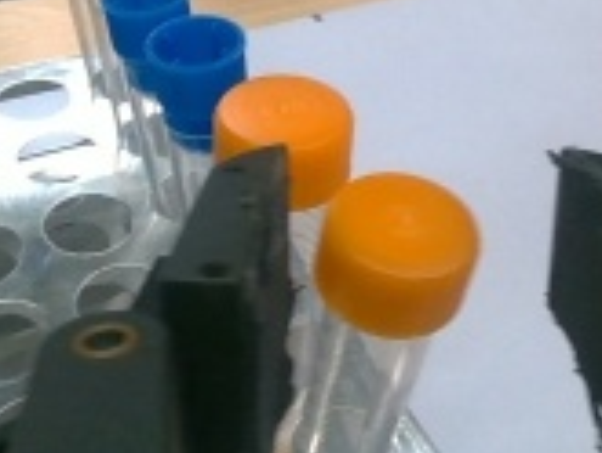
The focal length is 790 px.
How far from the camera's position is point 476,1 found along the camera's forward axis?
1.329 ft

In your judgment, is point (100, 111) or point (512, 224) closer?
point (100, 111)

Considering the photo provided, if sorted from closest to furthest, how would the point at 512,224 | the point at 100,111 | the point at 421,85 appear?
the point at 100,111
the point at 512,224
the point at 421,85

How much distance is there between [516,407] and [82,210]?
5.49 inches

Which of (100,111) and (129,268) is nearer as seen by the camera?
(129,268)

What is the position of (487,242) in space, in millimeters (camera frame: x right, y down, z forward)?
(67, 6, 282)

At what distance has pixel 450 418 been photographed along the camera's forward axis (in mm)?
231

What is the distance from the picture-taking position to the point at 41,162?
18.4 cm

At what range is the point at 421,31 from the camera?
382 millimetres

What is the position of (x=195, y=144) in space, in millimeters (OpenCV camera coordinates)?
(-18, -14, 137)

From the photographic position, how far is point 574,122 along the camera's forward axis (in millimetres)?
339

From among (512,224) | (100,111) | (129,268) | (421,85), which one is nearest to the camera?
(129,268)

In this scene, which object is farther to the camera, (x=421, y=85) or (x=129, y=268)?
(x=421, y=85)

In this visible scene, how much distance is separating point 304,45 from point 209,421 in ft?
0.983

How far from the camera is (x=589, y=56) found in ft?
1.233

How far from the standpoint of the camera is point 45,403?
6.7 centimetres

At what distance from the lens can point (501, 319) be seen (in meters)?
0.259

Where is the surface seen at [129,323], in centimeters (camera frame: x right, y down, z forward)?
(-1.6, 0.9, 7.6)

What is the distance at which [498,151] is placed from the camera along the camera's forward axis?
320 millimetres

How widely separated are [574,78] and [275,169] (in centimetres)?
30.6

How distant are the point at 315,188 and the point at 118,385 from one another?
4.2 cm

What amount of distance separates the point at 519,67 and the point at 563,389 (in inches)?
6.94

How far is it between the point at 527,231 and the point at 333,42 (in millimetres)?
137
